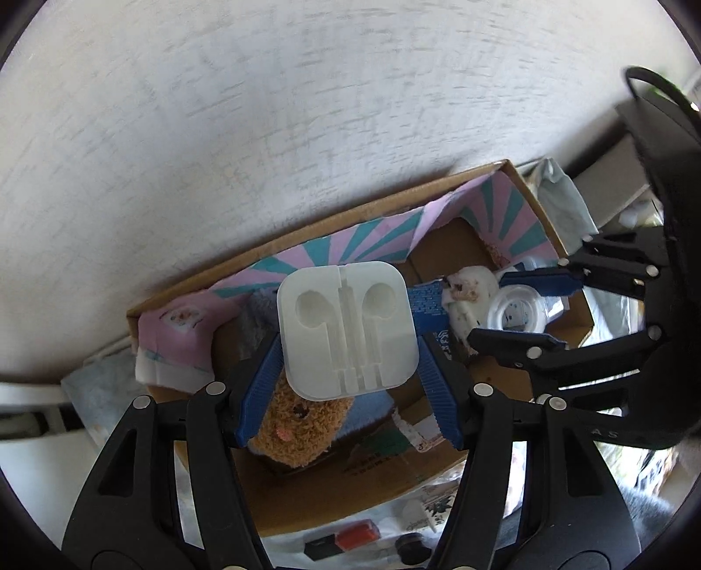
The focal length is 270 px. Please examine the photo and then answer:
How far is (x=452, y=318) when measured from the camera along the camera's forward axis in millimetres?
195

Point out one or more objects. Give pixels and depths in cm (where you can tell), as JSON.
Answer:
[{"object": "cardboard box", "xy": [316, 490]}, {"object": "earphone case", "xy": [346, 328], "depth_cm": 11.1}, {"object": "brown plush toy", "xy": [302, 428]}]

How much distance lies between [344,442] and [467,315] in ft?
0.482

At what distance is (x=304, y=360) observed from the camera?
4.23 inches

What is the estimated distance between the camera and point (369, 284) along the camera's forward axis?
11.8cm

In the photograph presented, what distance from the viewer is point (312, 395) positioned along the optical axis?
0.105 metres

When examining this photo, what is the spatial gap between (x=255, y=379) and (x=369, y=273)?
6.6cm

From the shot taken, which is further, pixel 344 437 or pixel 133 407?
pixel 344 437

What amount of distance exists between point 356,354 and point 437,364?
0.112 ft

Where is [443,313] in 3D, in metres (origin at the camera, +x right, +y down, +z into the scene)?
(0.073, 0.018, 0.198)

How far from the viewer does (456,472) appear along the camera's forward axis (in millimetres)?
189

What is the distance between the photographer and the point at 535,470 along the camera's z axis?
5.1 cm

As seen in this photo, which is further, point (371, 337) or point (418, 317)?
point (418, 317)

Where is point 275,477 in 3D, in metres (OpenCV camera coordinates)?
(-0.065, 0.170, 0.193)

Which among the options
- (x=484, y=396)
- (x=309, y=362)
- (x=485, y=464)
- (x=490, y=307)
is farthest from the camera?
(x=490, y=307)

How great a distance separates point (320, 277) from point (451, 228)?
211mm

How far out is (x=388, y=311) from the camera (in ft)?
0.383

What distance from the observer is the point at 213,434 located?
0.056 meters
